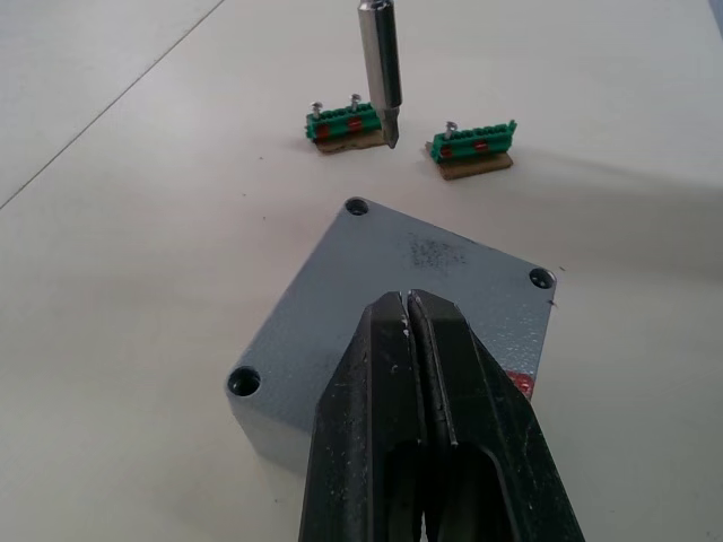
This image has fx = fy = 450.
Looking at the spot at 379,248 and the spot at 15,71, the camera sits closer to the spot at 379,248.
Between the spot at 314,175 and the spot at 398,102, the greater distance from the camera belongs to the spot at 314,175.
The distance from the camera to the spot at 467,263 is 13.2 centimeters.
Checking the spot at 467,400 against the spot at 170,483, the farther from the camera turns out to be the spot at 170,483.
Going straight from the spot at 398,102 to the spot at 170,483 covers 14.3 centimeters.
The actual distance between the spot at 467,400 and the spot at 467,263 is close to 7.4 centimeters.
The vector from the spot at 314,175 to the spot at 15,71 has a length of 21.0 centimeters.
